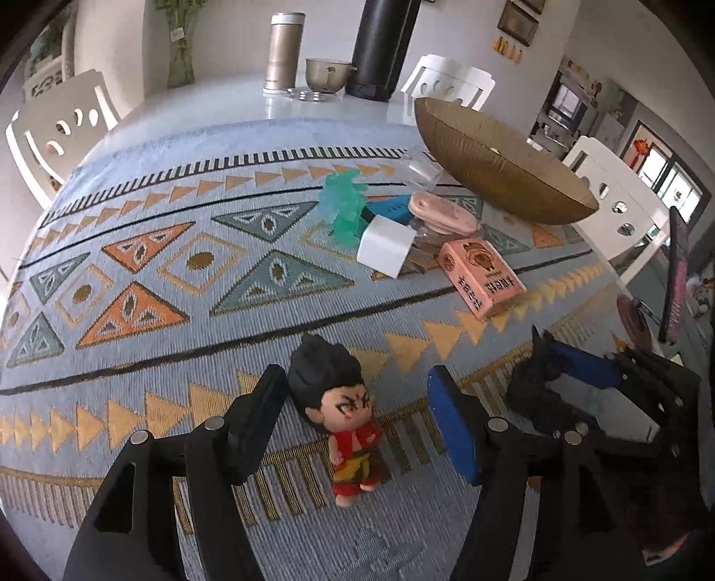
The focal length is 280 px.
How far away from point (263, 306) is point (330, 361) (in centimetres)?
6.0

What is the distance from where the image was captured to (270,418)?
0.09 meters

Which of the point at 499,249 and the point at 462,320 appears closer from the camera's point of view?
the point at 462,320

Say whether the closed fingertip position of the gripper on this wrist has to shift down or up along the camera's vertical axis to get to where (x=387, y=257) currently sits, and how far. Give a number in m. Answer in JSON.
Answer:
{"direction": "up", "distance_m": 0.059}

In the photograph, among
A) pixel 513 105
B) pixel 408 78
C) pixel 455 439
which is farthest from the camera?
pixel 513 105

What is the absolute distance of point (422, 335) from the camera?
153mm

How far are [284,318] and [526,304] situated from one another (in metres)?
0.18

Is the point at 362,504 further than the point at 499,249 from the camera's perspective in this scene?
No

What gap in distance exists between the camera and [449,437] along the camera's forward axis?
0.269 feet

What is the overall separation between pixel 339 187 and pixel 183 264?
0.368 ft

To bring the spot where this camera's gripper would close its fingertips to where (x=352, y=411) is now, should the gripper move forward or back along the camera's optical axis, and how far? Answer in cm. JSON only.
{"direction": "back", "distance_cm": 3.6}

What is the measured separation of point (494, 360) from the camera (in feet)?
0.49

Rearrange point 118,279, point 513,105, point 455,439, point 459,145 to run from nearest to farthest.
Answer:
point 455,439
point 118,279
point 459,145
point 513,105

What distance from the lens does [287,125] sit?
0.31 m

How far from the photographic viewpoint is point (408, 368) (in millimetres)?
139

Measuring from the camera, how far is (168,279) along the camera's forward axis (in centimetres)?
14.2

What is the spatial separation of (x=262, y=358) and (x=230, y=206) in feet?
0.43

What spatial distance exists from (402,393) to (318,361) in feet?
0.17

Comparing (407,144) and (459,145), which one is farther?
(407,144)

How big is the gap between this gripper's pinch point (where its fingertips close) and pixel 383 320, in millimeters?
36

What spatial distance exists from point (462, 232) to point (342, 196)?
9.0 cm

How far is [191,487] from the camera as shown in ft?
0.15

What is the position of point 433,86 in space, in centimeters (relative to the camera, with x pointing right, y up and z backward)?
(26.2, 70.2, -68.0)

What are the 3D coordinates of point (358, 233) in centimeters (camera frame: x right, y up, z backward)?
(0.3, 4.2, -17.4)

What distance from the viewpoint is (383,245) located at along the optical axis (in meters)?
0.16

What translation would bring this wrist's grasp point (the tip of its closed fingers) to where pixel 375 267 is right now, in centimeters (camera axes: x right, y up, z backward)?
(1.3, 5.5, -4.2)

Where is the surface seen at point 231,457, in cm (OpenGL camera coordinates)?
(-3.4, -4.4, -6.2)
